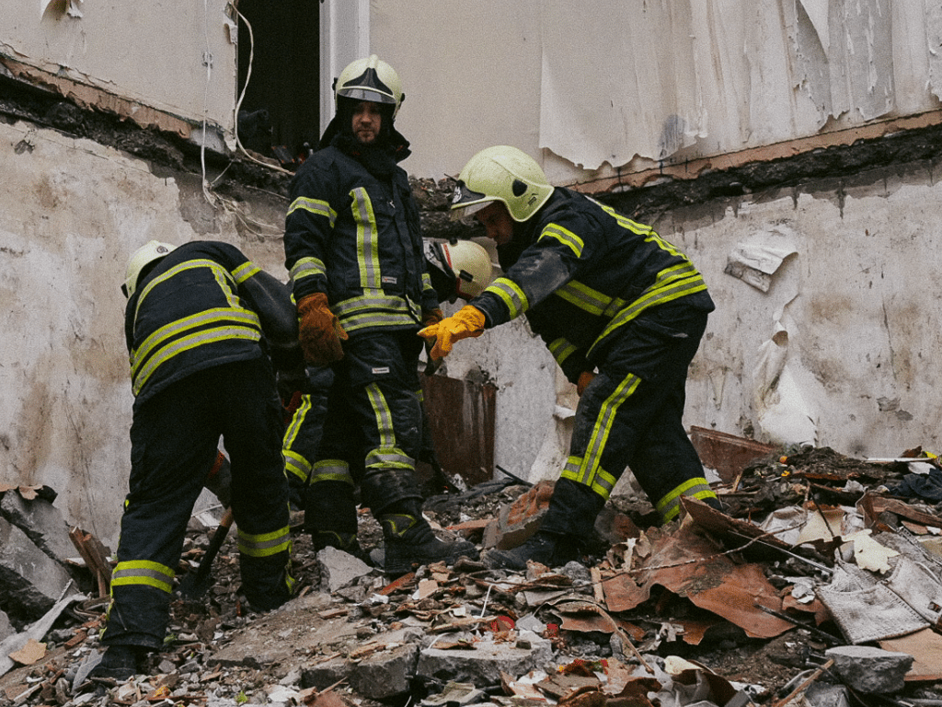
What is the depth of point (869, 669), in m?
3.285
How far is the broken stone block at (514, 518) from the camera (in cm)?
494.5
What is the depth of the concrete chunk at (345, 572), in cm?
450.8
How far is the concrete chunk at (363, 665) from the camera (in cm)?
348.6
